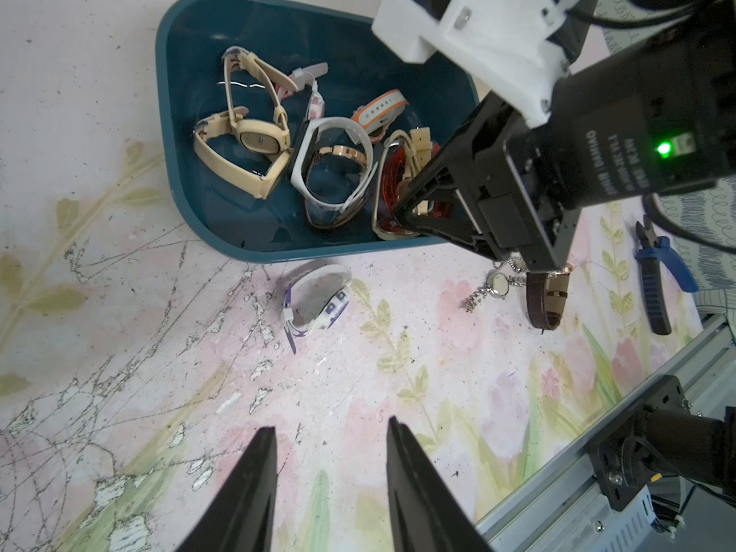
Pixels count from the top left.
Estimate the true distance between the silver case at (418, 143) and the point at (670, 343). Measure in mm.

Approximately 489 millimetres.

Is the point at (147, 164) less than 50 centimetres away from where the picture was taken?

Yes.

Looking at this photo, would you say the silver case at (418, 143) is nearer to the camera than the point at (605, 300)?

Yes.

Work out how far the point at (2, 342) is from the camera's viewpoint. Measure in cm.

Approximately 15.6 centimetres.

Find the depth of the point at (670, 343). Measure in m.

Approximately 0.491 metres.

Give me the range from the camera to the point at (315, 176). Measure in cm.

Approximately 26.2 centimetres.

